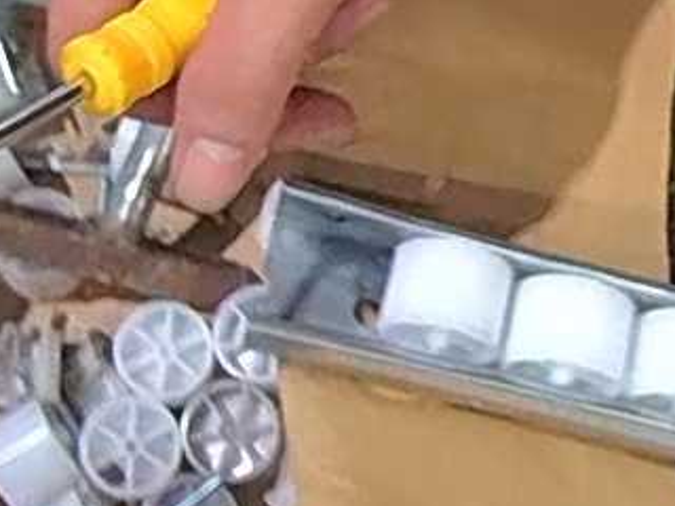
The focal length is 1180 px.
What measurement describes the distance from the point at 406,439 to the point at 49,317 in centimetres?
16.5

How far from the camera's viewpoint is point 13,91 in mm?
441

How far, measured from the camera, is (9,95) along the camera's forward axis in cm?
44.2

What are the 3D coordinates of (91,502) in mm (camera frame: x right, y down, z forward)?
(-84, 85, 403)

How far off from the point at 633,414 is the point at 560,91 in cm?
11.7

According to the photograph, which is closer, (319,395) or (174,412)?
(319,395)

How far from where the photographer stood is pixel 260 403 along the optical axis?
0.420m

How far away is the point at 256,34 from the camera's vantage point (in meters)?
0.252

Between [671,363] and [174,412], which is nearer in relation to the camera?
[671,363]

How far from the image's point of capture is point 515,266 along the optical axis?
0.332 metres

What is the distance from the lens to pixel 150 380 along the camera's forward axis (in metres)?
0.418

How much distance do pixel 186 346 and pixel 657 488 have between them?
168mm

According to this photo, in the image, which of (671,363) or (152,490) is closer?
(671,363)

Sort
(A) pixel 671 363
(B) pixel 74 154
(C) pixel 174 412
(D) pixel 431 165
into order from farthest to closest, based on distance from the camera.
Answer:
(B) pixel 74 154 > (C) pixel 174 412 > (D) pixel 431 165 > (A) pixel 671 363

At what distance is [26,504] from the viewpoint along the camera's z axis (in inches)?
16.02

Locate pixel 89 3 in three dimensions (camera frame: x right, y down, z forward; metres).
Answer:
(-0.057, -0.057, 0.269)

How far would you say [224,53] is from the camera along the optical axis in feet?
0.840

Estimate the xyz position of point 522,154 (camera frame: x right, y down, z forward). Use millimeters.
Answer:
(61, -32, 388)

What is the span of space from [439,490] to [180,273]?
0.420ft

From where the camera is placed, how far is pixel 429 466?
0.350 meters

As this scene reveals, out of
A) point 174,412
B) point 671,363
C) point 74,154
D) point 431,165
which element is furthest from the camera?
point 74,154

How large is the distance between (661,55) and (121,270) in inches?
7.94

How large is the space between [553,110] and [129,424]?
0.182 meters
